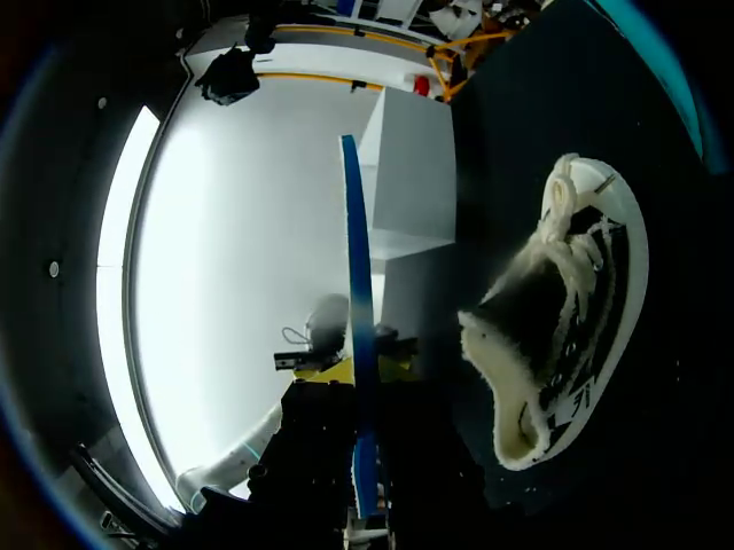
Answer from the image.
Along the viewing direction, how far away is pixel (180, 379) in m?
1.31 metres

Which sits further from the lens, pixel (428, 150) or pixel (317, 111)?
pixel (317, 111)

From where this photo was taken, how far away is pixel (195, 293) in m?
1.37 metres

Based on this photo, what's the distance between pixel (428, 150) and pixel (217, 222) in m?
1.54 metres

What's the distance to pixel (362, 292) from the camera position in m?
0.09 metres

What's the distance from my viewpoint to pixel (217, 222) in m?
1.40 metres

Distance of pixel (431, 304) from the lens in m?
0.44 metres

